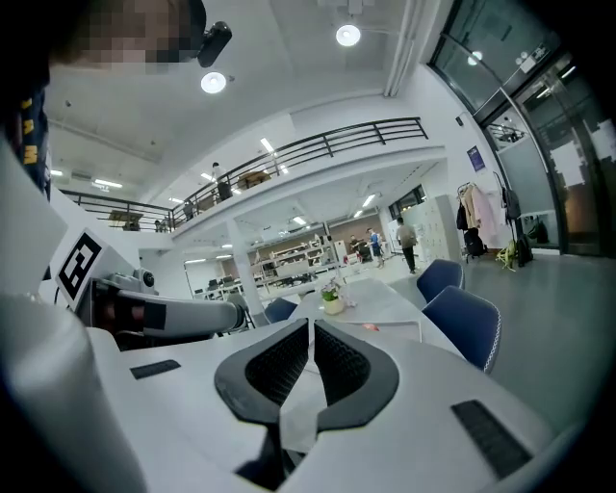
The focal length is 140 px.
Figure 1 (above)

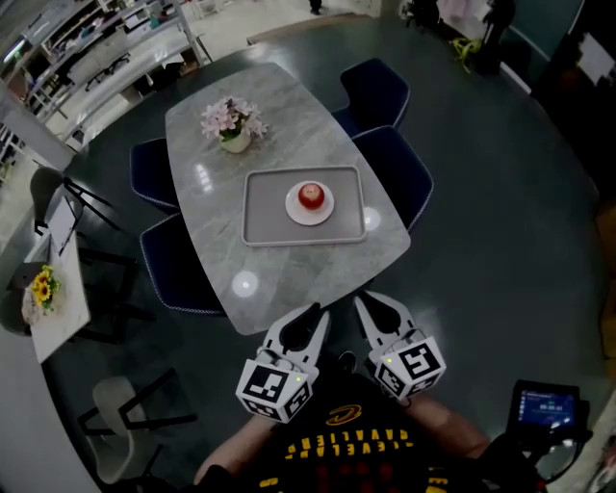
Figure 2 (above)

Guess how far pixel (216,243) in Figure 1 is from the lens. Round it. 5.0 m
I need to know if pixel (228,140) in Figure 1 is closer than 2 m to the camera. no
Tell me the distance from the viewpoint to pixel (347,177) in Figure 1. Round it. 2.7 m
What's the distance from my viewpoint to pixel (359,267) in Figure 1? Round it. 5.2 m
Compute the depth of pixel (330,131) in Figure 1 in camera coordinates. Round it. 2.8 m
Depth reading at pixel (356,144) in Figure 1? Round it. 2.8 m
